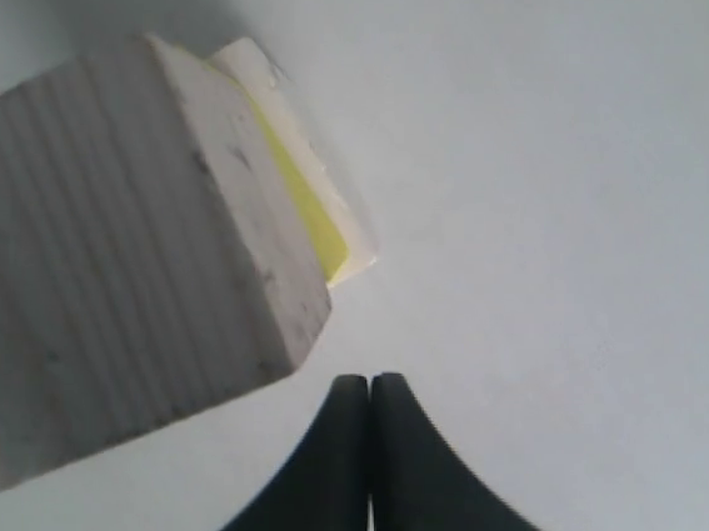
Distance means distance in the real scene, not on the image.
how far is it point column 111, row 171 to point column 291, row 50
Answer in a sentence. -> Measured point to point, point column 111, row 171 and point column 291, row 50 are 19.8 cm apart.
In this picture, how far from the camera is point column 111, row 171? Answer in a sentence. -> From the lens, point column 111, row 171 is about 8.5 cm away.
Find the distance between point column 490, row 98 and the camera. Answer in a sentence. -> Point column 490, row 98 is at a depth of 26.1 cm.
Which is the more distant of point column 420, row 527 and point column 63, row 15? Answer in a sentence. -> Of point column 420, row 527 and point column 63, row 15, the one sitting further away is point column 63, row 15.
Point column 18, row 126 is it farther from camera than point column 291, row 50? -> No.
